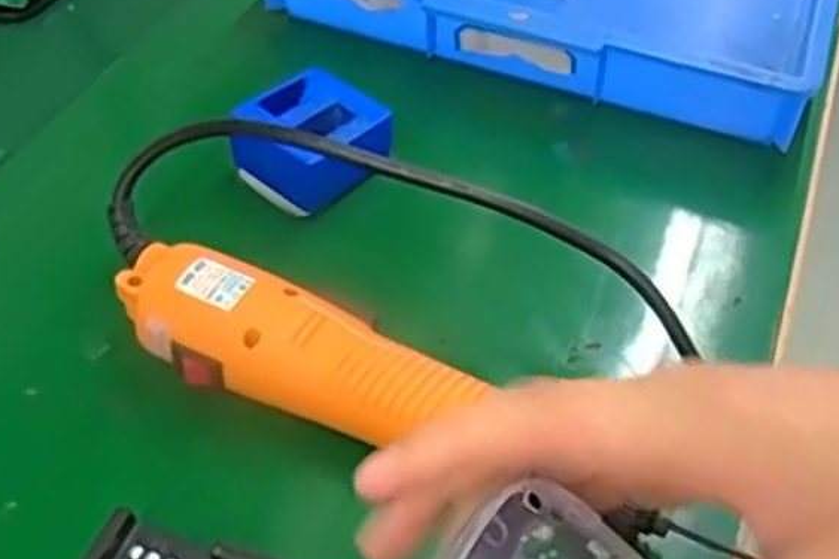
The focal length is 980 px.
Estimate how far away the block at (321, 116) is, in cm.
43.4
